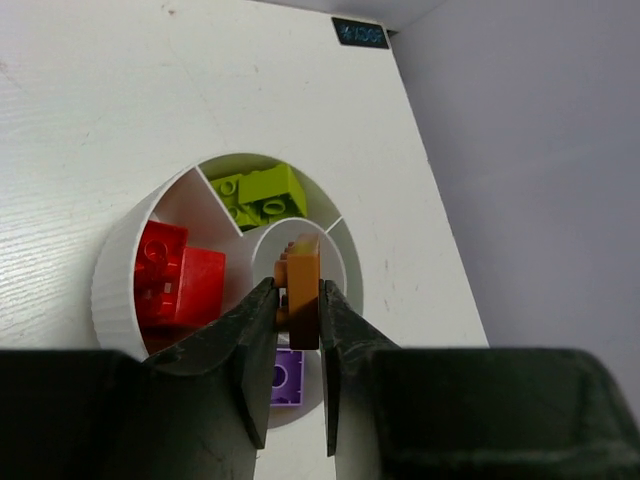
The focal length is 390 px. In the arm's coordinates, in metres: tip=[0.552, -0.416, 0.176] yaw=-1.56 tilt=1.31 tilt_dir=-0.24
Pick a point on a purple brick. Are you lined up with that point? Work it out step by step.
Purple brick: at (290, 360)
Going straight down, the gripper lands at: (146, 322)
Error right in the picture ≈ 0.056 m
Error up in the picture ≈ -0.024 m
Picture right, in the arm's axes = (cos(yaw), sin(yaw)) = (cos(-1.56), sin(-1.56)) = (0.011, -1.000)
Picture up, in the arm's axes = (-sin(yaw), cos(yaw)) = (1.000, 0.011)
Move = error right × picture right + error up × picture up = 0.056 × (0.011, -1.000) + (-0.024) × (1.000, 0.011) = (-0.023, -0.056) m
Goal = tip + move = (0.552, -0.416) + (-0.023, -0.056) = (0.529, -0.472) m
Distance to move = √((-0.023)² + (-0.056)²) = 0.061 m
Lined up (within 0.02 m)? 0.061 ≥ 0.02, so no
